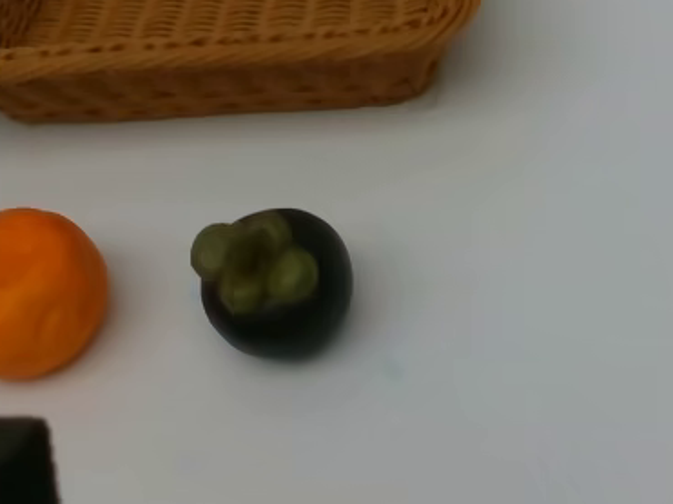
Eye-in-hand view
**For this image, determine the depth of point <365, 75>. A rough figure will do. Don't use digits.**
Five hundred twenty-six millimetres

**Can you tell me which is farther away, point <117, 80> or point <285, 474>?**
Point <117, 80>

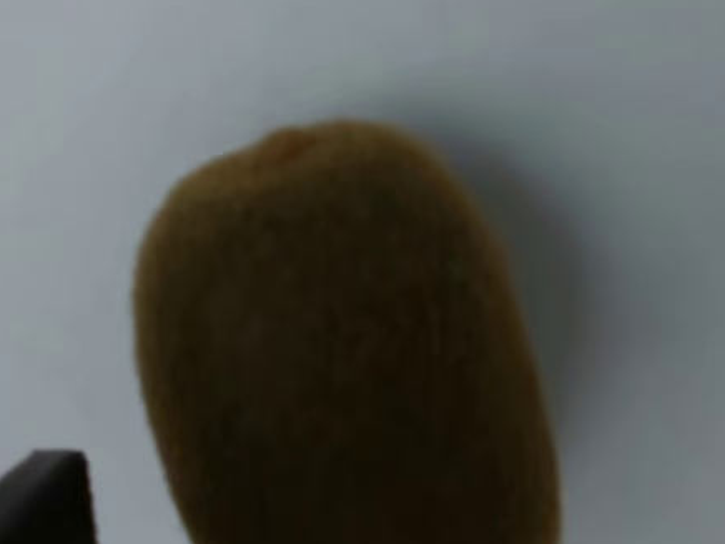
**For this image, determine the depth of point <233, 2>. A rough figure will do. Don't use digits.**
One hundred sixty-two millimetres

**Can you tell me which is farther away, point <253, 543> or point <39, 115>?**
Point <39, 115>

